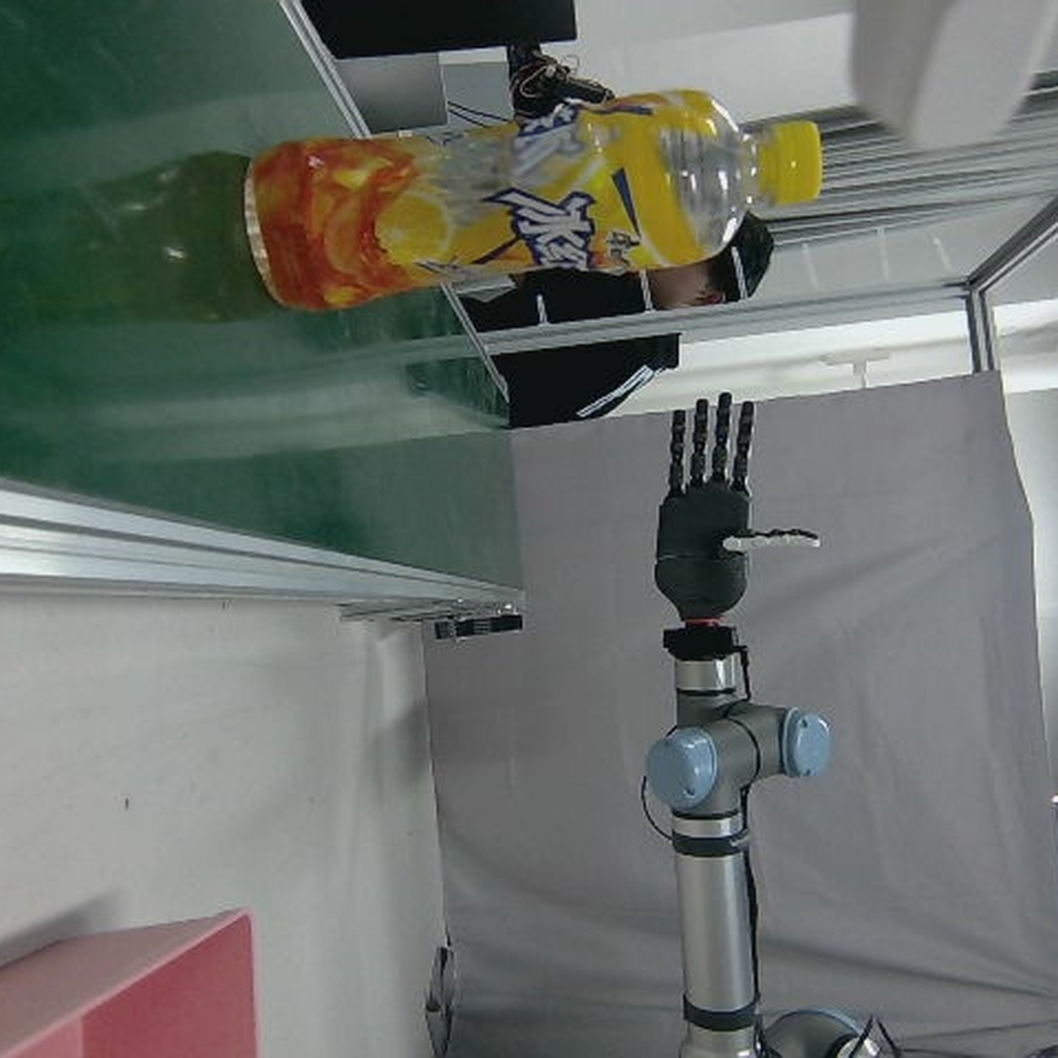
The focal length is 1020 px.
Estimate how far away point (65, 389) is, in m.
0.245
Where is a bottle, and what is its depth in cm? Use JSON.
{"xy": [638, 181], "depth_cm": 37.0}
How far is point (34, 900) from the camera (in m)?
0.554
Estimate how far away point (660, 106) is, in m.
0.369
